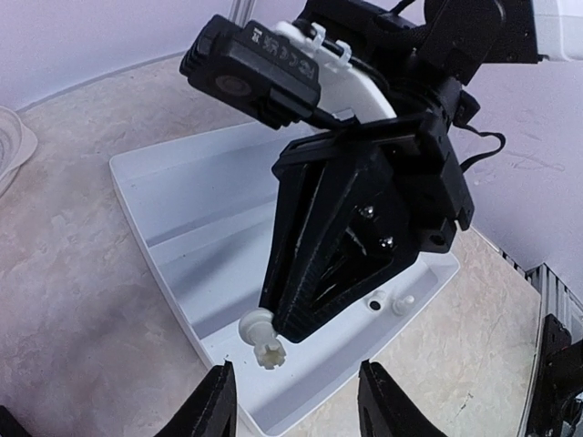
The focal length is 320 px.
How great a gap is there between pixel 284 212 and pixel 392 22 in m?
0.137

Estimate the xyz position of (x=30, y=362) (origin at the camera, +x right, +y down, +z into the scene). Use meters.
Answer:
(-0.194, 0.106, 0.166)

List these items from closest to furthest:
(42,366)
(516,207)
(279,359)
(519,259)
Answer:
(279,359) < (42,366) < (516,207) < (519,259)

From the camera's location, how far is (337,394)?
23.2 cm

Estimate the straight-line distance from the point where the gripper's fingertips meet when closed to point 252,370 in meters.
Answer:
0.148

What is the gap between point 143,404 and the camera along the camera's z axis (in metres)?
0.183

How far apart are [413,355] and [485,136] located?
341 mm

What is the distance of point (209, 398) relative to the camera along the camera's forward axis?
0.238 ft

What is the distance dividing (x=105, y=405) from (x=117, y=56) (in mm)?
476

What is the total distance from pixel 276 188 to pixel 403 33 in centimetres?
21.7

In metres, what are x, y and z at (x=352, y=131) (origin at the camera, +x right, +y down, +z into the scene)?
(0.029, -0.042, 0.150)

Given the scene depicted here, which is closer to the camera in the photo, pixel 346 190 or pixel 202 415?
pixel 202 415

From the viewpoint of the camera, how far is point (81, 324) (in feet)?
0.656

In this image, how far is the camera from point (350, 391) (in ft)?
0.773

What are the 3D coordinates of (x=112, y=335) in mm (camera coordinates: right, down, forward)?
(-135, 87, 205)

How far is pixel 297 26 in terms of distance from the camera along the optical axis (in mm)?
114

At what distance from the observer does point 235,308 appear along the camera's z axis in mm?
251

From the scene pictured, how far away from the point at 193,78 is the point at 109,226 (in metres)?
0.199

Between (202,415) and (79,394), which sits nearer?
(202,415)

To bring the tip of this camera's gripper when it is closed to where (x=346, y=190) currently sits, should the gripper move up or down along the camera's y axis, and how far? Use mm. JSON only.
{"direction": "up", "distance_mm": 62}

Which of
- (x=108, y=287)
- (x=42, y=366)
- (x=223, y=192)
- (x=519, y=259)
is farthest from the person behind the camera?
(x=519, y=259)

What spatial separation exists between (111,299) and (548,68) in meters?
0.567

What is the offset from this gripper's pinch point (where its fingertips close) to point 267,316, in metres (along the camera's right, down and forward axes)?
(-0.012, -0.011, 0.033)

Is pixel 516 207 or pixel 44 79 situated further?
pixel 516 207

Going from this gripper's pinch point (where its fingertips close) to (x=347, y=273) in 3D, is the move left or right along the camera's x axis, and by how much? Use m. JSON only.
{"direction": "right", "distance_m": 0.024}

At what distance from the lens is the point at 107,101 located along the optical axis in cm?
35.5

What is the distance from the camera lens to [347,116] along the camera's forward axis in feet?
0.500
